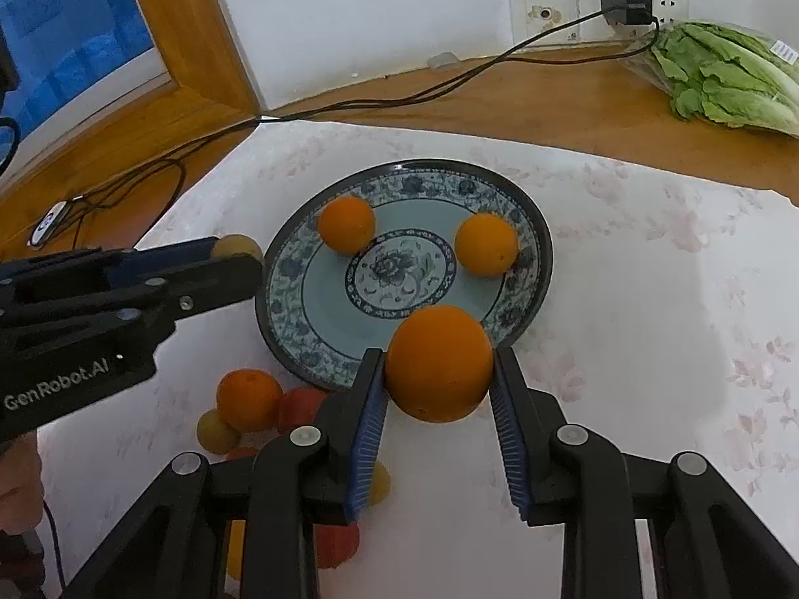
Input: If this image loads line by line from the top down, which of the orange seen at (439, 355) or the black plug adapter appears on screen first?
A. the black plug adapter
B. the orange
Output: A.
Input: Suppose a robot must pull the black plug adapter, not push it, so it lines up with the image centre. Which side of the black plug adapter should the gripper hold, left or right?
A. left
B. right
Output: A.
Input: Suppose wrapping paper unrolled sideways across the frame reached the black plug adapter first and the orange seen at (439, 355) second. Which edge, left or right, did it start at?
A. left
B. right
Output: B.
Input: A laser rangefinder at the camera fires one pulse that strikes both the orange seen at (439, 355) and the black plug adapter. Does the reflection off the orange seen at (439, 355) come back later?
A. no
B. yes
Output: A.
